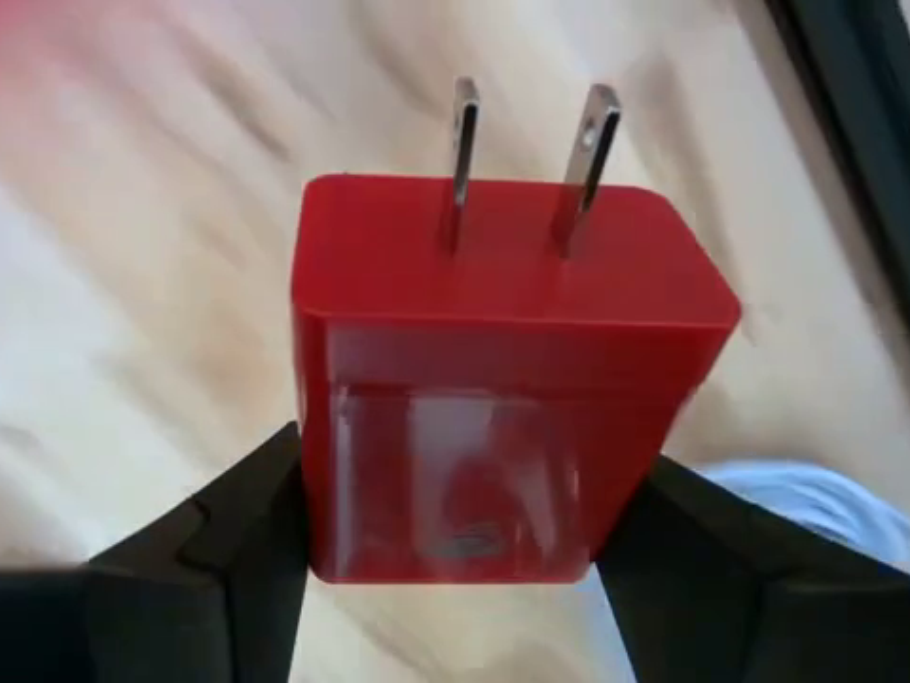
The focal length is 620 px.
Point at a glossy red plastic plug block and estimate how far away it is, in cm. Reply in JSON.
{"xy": [516, 312], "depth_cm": 5.9}
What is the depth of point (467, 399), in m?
0.065
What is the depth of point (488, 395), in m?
0.065
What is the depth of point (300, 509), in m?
0.086
